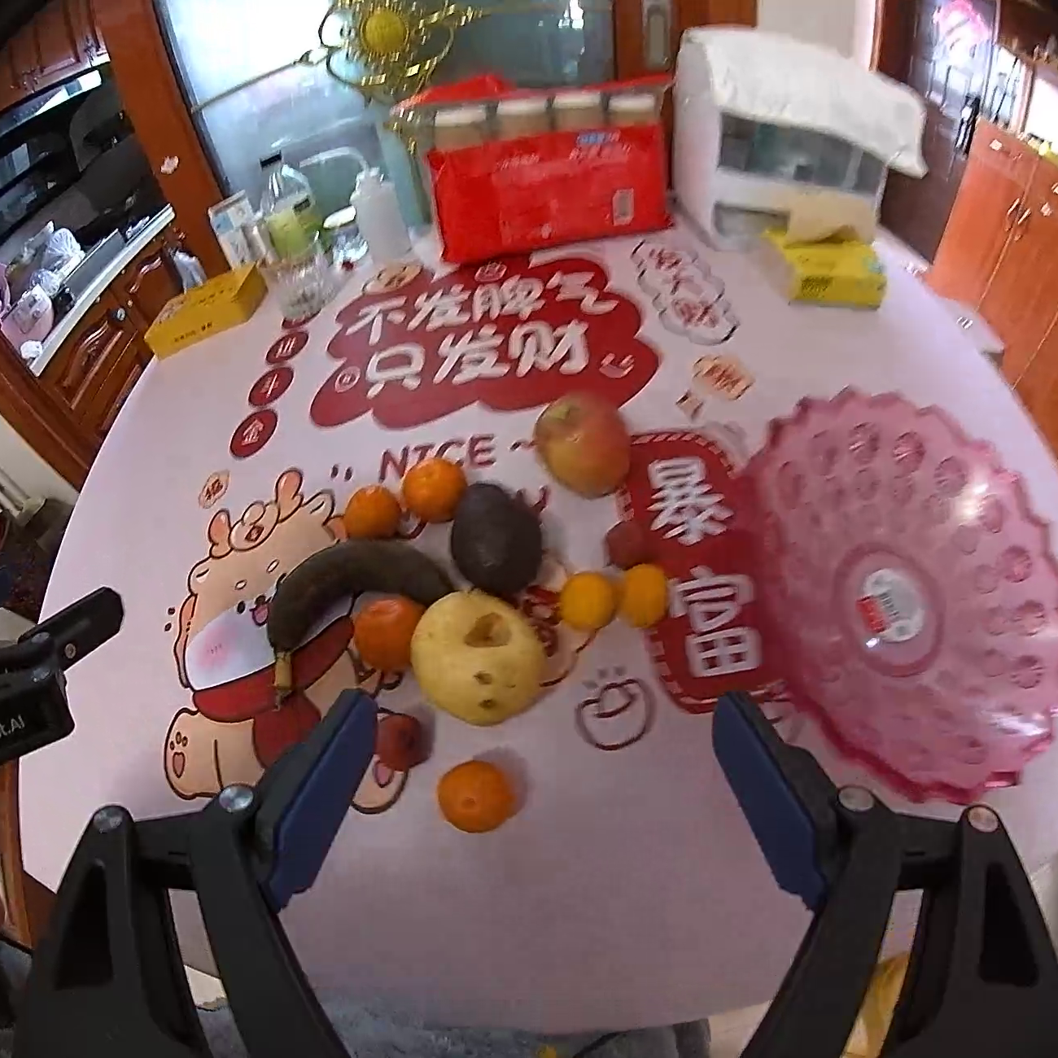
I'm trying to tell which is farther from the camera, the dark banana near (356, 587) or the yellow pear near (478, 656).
dark banana
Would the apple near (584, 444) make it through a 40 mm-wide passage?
Nope
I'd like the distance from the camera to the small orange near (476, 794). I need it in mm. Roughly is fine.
230
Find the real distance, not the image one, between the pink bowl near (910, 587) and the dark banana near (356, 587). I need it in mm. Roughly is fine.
384
